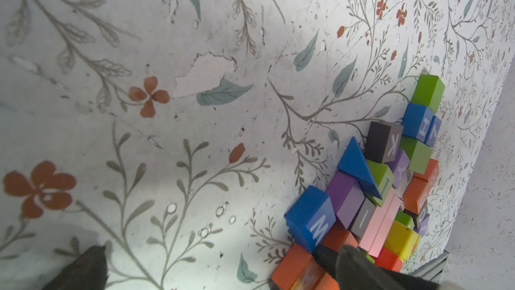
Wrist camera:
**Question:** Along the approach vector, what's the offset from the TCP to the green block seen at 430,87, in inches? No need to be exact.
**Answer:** Roughly 7 in ahead of the tips.

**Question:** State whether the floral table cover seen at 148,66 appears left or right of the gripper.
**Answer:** Left.

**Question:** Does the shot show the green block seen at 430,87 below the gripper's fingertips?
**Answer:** No.

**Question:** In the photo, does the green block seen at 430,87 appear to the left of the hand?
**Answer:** No.

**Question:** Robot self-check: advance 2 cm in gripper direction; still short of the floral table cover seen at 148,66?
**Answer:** Yes.

